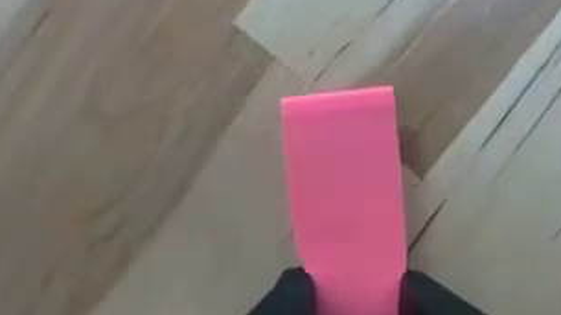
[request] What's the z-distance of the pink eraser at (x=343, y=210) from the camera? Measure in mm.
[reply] 97 millimetres
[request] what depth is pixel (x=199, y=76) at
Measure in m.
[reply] 0.104 metres
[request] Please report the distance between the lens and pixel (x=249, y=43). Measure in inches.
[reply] 4.1 inches
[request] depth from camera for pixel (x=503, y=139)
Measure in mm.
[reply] 104 millimetres
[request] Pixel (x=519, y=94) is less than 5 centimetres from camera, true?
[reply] no
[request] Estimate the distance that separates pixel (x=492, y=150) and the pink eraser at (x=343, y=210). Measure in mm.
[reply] 30 millimetres
